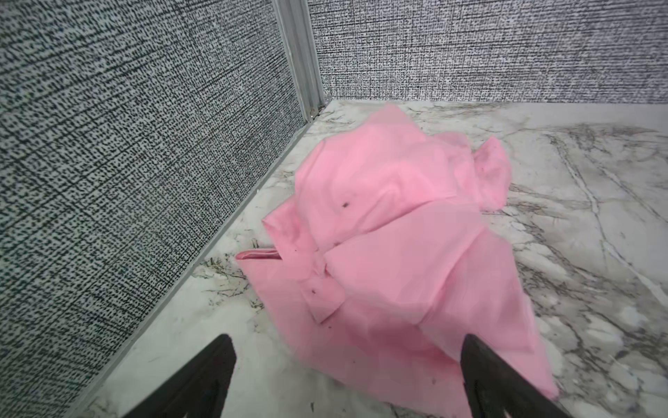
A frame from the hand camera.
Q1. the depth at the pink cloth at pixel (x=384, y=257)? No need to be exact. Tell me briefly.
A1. The camera is 0.14 metres from the pink cloth at pixel (x=384, y=257).

